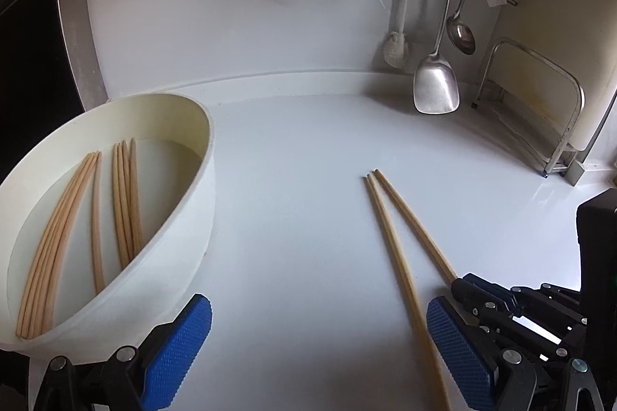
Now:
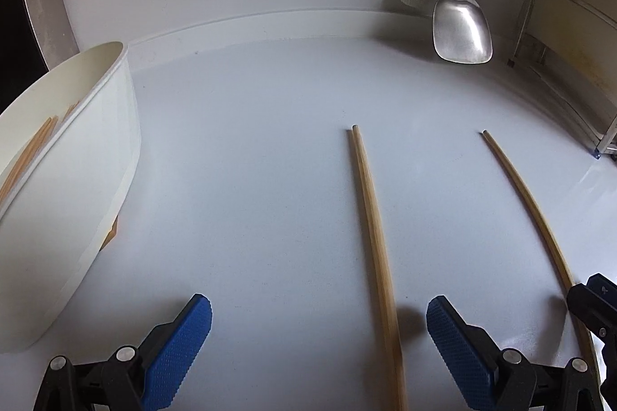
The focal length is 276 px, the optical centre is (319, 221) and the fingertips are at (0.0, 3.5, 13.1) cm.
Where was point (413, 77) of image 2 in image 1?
[400, 131]
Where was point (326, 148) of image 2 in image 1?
[352, 192]
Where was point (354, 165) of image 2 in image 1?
[375, 207]
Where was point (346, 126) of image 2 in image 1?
[362, 174]
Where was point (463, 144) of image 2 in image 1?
[442, 180]
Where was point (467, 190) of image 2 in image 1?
[448, 211]
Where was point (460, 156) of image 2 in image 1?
[441, 189]
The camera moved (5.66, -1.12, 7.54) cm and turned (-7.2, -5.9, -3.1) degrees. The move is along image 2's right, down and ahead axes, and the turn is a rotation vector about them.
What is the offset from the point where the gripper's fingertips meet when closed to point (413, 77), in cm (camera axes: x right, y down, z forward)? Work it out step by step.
In image 1: (400, 131)
Lens distortion: too large to triangulate
Depth by eye ≈ 24.1 cm
Right of the camera ≈ 9.5 cm
Down from the camera ≈ -14.5 cm
Offset = (right, down, depth) - fingertips = (9.5, -14.5, 24.1) - (0.0, 3.5, 13.1) = (9.5, -18.0, 11.0) cm
Between the fingers? no
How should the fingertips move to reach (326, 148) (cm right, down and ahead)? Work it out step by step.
In image 1: (352, 192)
Lens distortion: small
Corrected for the turn = (352, 192) rotated by (7.2, 5.9, 3.1) degrees = (385, 158)
Disparity in x = 385 - 326 = 59 px
Pixels from centre = 385 - 319 = 66 px
Depth = (focal length · move right - pixels from centre · move ahead) / disparity = (276 · 5.66 - 66 · 7.54) / 59 = (1562.16 - 497.64) / 59 = 1064.52 / 59 = 18.0 cm
Right of the camera = (x - centre x) · depth / focal length = (326 - 319) · 18.0 / 276 = 0.5 cm
Down from the camera = (y - centre y) · depth / focal length = (148 - 221) · 18.0 / 276 = -4.8 cm
Offset = (right, down, depth) - fingertips = (0.5, -4.8, 18.0) - (0.0, 3.5, 13.1) = (0.5, -8.3, 4.9) cm
Between the fingers? no
